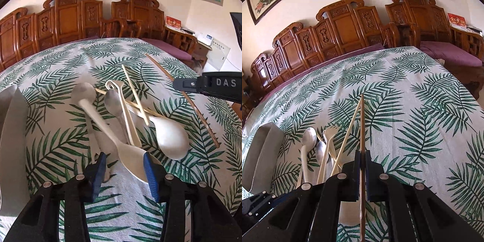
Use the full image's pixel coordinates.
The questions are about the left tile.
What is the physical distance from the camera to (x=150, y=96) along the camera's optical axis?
0.681ft

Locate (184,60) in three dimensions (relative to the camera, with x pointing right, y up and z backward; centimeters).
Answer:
(59.6, 58.1, -85.2)

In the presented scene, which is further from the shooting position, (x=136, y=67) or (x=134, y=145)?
(x=136, y=67)

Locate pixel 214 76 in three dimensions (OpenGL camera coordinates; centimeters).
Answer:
(7.8, 3.9, -6.7)

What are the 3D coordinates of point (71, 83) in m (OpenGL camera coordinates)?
(-0.105, 0.080, -0.216)

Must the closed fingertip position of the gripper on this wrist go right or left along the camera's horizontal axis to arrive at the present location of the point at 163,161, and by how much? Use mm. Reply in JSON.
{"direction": "right", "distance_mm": 50}

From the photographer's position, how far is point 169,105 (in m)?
0.196

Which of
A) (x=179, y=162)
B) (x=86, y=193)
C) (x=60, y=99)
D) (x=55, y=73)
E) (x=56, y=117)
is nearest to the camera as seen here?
(x=86, y=193)

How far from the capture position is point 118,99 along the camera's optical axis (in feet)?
0.578

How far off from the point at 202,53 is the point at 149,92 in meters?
1.568

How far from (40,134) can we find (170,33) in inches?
61.73

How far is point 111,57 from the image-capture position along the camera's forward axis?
12.33 inches

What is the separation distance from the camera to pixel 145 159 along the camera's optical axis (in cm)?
10.5

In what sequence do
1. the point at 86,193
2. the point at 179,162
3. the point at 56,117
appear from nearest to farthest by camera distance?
the point at 86,193
the point at 179,162
the point at 56,117

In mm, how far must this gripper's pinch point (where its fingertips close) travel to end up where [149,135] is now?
48

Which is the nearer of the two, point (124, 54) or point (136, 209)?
point (136, 209)

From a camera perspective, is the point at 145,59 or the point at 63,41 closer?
the point at 145,59

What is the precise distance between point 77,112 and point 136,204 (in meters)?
0.152

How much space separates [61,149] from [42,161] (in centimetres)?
3.3

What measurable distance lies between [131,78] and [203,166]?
0.220m

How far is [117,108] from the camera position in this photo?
17.5 cm

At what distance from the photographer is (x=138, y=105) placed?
0.173 m

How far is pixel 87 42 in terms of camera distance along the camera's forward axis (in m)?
0.440

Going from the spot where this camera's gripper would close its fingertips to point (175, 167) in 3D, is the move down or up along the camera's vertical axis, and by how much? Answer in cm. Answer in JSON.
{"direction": "down", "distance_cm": 1.9}

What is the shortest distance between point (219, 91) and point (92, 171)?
12.4cm

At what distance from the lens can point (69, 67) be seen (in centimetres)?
26.1

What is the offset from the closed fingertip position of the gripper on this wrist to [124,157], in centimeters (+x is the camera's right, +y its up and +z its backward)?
(-0.1, -0.1, 0.0)
